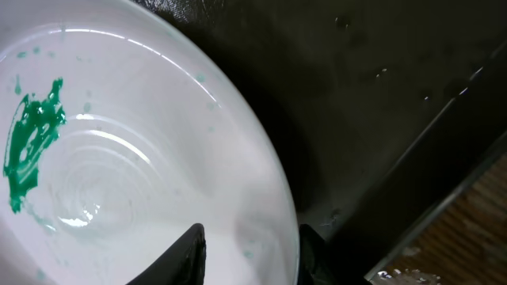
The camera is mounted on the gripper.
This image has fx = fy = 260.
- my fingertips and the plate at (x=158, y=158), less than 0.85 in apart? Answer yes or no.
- No
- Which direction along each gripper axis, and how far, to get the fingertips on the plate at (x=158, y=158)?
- Left 1.5 in; up 0.9 in; forward 0.8 in
